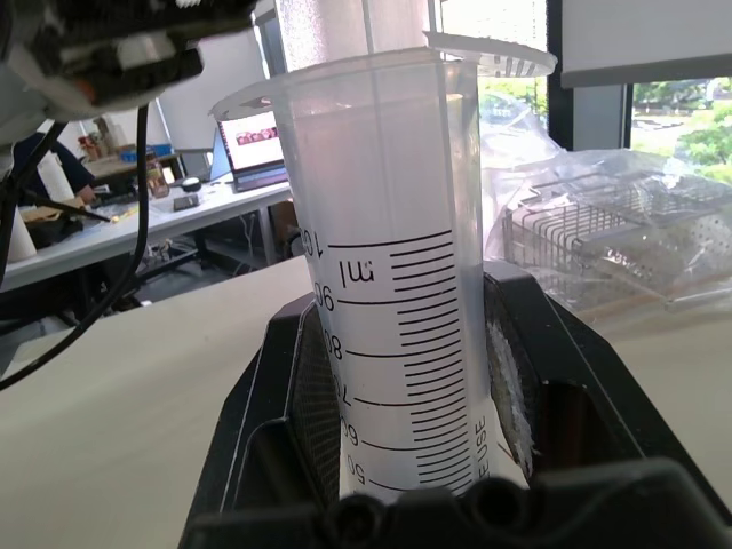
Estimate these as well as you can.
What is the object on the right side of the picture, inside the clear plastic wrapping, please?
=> A metal wire basket or rack
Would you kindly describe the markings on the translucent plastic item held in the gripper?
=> It has black graduation lines with numbers printed beside them.
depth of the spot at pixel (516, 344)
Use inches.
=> 2.6
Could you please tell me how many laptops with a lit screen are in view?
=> One laptop
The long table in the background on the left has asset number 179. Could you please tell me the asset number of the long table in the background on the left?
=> The asset number of that table is 179.
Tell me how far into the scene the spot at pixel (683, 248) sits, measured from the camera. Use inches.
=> 12.6
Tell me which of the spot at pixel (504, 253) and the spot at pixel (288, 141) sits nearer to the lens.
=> spot at pixel (288, 141)
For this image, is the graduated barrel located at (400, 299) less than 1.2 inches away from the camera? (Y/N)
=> N
